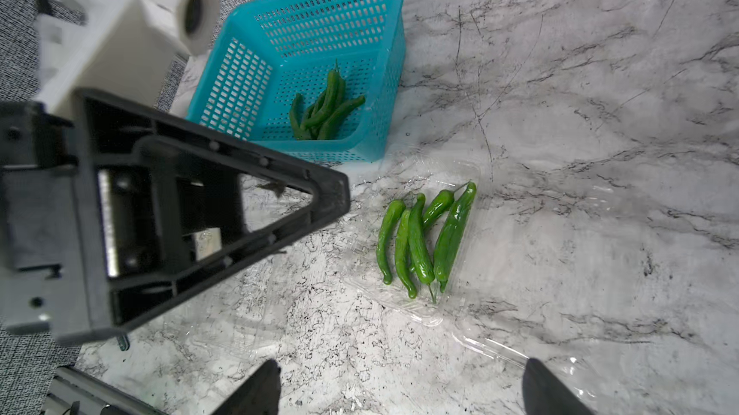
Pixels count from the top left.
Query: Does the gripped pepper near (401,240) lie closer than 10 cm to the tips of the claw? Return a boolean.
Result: False
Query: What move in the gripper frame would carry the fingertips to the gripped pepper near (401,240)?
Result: Left 0.1 cm, down 9.6 cm, forward 24.0 cm
